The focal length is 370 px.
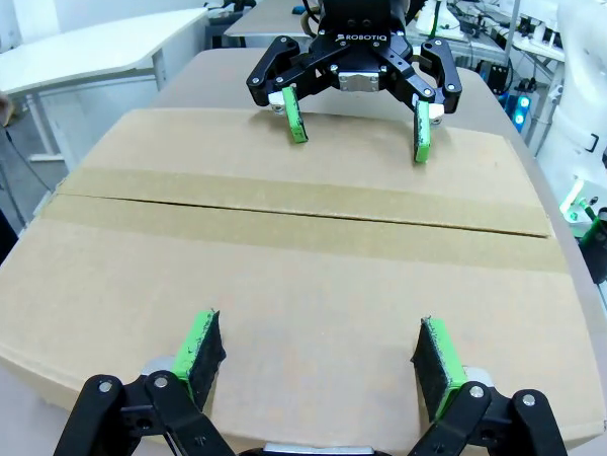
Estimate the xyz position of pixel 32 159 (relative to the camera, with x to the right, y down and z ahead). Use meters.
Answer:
(-1.768, -0.456, 1.916)

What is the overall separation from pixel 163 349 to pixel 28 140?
9.198 ft

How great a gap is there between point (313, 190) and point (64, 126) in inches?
66.15

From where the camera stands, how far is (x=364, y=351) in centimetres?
14.2

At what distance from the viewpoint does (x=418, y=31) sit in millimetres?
1319

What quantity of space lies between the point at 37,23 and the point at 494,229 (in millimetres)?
1828

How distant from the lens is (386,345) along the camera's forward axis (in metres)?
0.144

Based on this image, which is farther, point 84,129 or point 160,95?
point 84,129

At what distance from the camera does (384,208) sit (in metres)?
0.209

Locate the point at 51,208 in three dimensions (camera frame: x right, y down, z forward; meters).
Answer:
(-0.172, -0.014, 0.209)

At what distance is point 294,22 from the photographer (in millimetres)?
1398

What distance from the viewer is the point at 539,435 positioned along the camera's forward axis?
0.066m

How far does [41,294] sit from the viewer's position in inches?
6.14

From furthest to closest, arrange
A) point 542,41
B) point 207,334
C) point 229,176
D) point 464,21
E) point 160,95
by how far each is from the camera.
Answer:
point 464,21 > point 542,41 > point 160,95 > point 229,176 > point 207,334

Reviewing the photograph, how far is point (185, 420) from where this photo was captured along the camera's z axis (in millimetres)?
74

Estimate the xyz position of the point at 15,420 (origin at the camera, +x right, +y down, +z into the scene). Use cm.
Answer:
(-23.2, 15.3, 19.9)

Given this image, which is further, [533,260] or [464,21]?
[464,21]

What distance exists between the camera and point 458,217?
0.667 ft

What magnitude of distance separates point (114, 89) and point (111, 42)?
2.435 ft

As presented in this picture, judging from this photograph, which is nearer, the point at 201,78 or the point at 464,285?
the point at 464,285

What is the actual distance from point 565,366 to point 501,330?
0.038 m

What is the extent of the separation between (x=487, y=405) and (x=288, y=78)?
9.53 inches

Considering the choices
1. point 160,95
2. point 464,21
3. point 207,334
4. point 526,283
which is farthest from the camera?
point 464,21
